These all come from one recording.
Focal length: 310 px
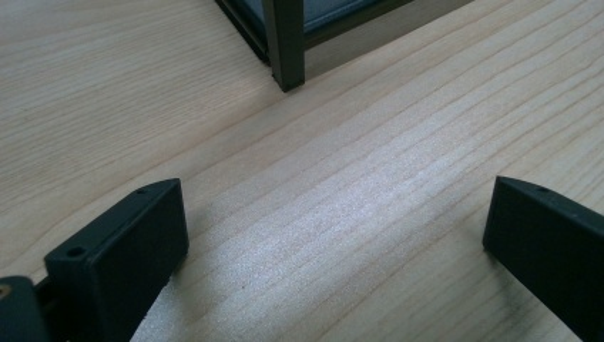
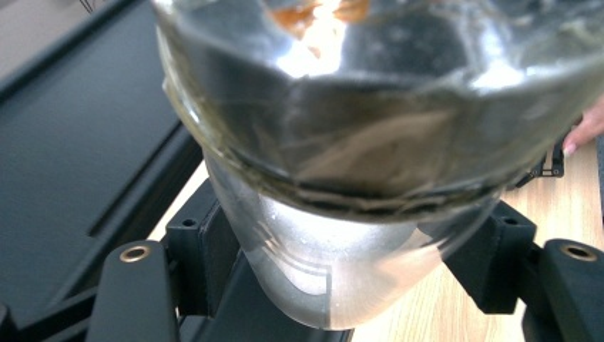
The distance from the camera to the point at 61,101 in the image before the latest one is 6.3 centimeters.
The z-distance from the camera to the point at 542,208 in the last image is 47.7 centimeters.
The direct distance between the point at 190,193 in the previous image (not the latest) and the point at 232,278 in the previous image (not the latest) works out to 1.7 centimeters.
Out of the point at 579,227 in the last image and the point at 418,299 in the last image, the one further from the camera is the point at 579,227 in the last image.
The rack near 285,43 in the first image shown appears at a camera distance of 5.3 centimeters.
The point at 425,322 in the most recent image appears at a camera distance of 37.5 centimeters.
